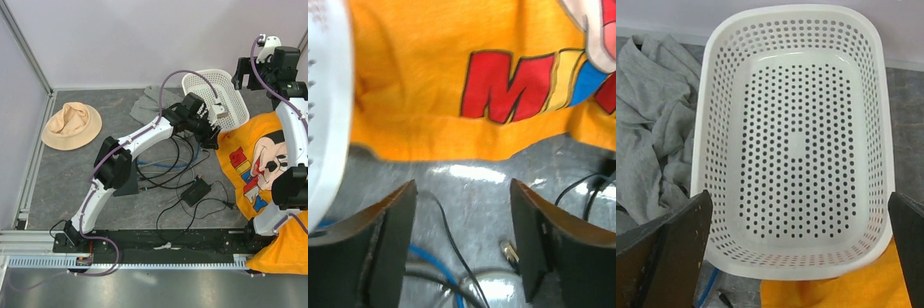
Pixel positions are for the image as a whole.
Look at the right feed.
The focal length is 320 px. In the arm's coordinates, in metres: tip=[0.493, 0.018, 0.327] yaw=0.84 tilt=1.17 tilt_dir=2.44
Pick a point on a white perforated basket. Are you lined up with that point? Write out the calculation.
White perforated basket: pixel (878, 123)
Where the gripper would land if it went straight down: (816, 238)
Gap right in the picture ≈ 0.083 m
Gap up in the picture ≈ 0.139 m
Picture right, in the arm's axes = (cos(yaw), sin(yaw)) = (cos(0.84), sin(0.84)) = (0.667, 0.745)
Picture up, in the arm's axes = (-sin(yaw), cos(yaw)) = (-0.745, 0.667)
Move = gap right × picture right + gap up × picture up = 0.083 × (0.667, 0.745) + 0.139 × (-0.745, 0.667) = (-0.048, 0.155) m
Target = tip + move = (0.493, 0.018) + (-0.048, 0.155) = (0.445, 0.173) m
Distance to move = √((-0.048)² + 0.155²) = 0.162 m
Lined up (within 0.02 m)? 0.162 ≥ 0.02, so no
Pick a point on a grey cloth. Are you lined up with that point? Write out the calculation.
Grey cloth: pixel (618, 131)
Where the gripper would land if it went straight down: (816, 238)
Gap right in the picture ≈ -0.300 m
Gap up in the picture ≈ 0.159 m
Picture right, in the arm's axes = (cos(yaw), sin(yaw)) = (cos(0.84), sin(0.84)) = (0.667, 0.745)
Picture up, in the arm's axes = (-sin(yaw), cos(yaw)) = (-0.745, 0.667)
Move = gap right × picture right + gap up × picture up = -0.300 × (0.667, 0.745) + 0.159 × (-0.745, 0.667) = (-0.319, -0.117) m
Target = tip + move = (0.493, 0.018) + (-0.319, -0.117) = (0.174, -0.099) m
Distance to move = √((-0.319)² + (-0.117)²) = 0.340 m
Lined up (within 0.02 m)? 0.340 ≥ 0.02, so no
